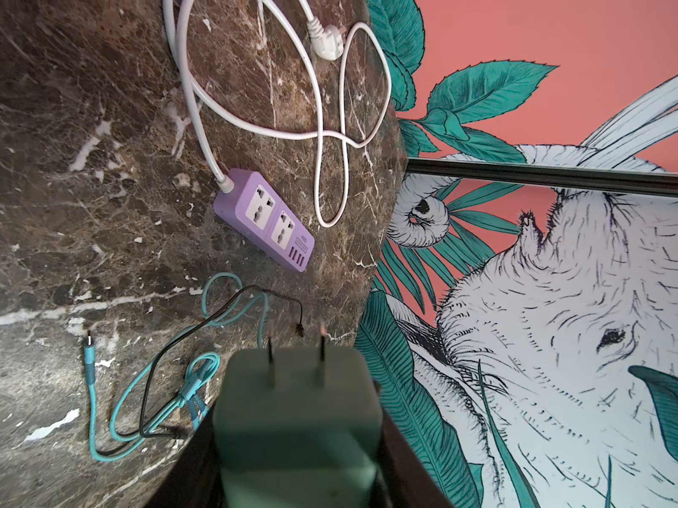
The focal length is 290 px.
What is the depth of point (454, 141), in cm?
73.0
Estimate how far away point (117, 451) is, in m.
0.25
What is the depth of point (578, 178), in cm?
66.8
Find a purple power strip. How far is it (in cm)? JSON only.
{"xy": [251, 207], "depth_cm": 27.9}
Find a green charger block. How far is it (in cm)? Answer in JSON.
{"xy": [296, 411], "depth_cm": 6.7}
